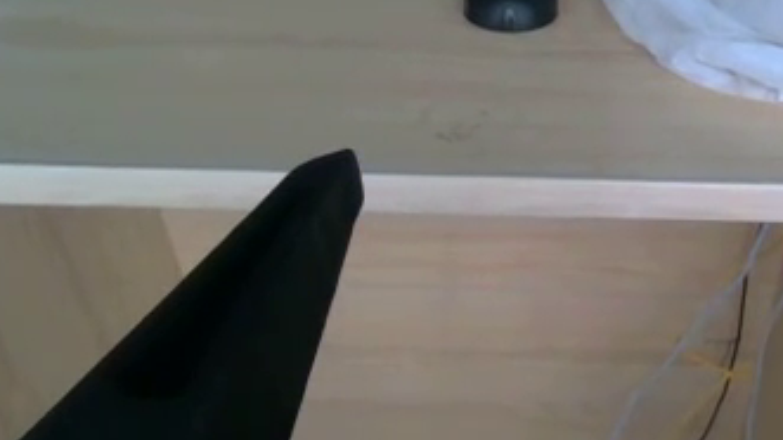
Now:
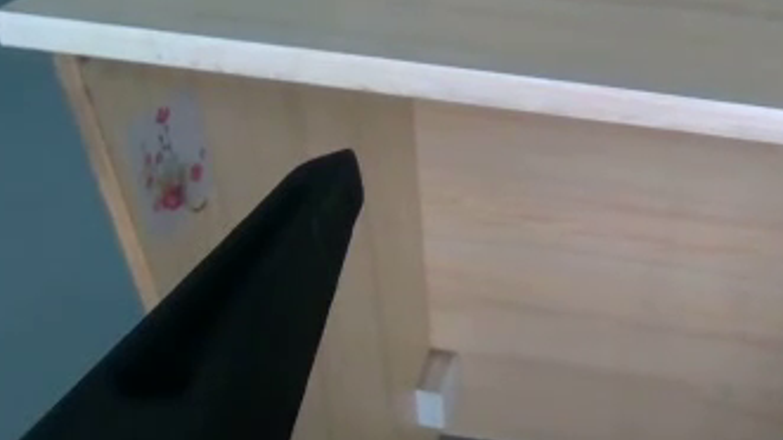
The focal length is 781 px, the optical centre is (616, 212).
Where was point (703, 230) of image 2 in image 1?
[480, 248]
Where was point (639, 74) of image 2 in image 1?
[85, 139]
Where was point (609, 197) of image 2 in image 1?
[372, 224]
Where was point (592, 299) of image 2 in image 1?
[383, 330]
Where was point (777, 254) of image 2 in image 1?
[561, 264]
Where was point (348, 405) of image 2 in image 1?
out of view
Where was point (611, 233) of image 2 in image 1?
[384, 260]
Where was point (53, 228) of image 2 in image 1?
out of view
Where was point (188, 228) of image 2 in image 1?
out of view
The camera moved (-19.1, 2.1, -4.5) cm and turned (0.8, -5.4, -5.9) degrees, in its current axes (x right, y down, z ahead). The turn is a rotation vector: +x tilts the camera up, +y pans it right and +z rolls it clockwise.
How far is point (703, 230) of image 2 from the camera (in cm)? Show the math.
In image 1: (480, 248)
Lens distortion: small
With the camera's turn undone = (480, 248) rotated by (-0.8, 5.4, 5.9) degrees = (551, 248)
Parallax in x = 551 - 703 = -152 px
Pixels from centre = 551 - 616 = -65 px
Depth = (focal length * move right - pixels from centre * move ahead) / parallax = (781 * (-19.1) - (-65) * (-4.5)) / (-152) = (-14917.1 - 292.5) / (-152) = -15209.6 / (-152) = 100.1 cm
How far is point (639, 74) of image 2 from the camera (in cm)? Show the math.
In image 1: (85, 139)
Lens distortion: small
With the camera's turn undone = (85, 139) rotated by (-0.8, 5.4, 5.9) degrees = (196, 106)
Parallax in x = 196 - 639 = -443 px
Pixels from centre = 196 - 616 = -420 px
Depth = (focal length * move right - pixels from centre * move ahead) / parallax = (781 * (-19.1) - (-420) * (-4.5)) / (-443) = (-14917.1 - 1890) / (-443) = -16807.1 / (-443) = 37.9 cm
